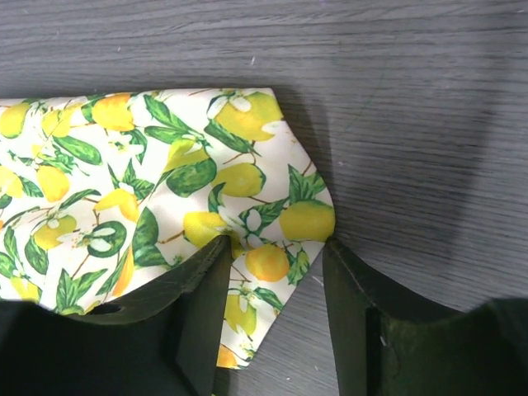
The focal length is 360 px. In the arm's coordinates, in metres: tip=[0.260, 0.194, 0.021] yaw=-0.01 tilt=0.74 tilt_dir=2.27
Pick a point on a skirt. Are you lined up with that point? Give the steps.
Skirt: pixel (101, 165)
Spot straight below the gripper: (274, 245)
Offset right in the picture ≈ -0.086 m
Offset up in the picture ≈ 0.027 m
Picture right, in the arm's axes = (cos(yaw), sin(yaw)) = (cos(-0.01), sin(-0.01)) = (1.000, -0.010)
Picture up, in the arm's axes = (-sin(yaw), cos(yaw)) = (0.010, 1.000)
Move = offset right * picture right + offset up * picture up = -0.086 * (1.000, -0.010) + 0.027 * (0.010, 1.000) = (-0.086, 0.028) m
Goal = tip + move = (0.260, 0.194) + (-0.086, 0.028) = (0.174, 0.222) m
Distance to move = sqrt((-0.086)^2 + 0.028^2) = 0.090 m
Lined up (within 0.02 m)? 0.090 >= 0.02, so no
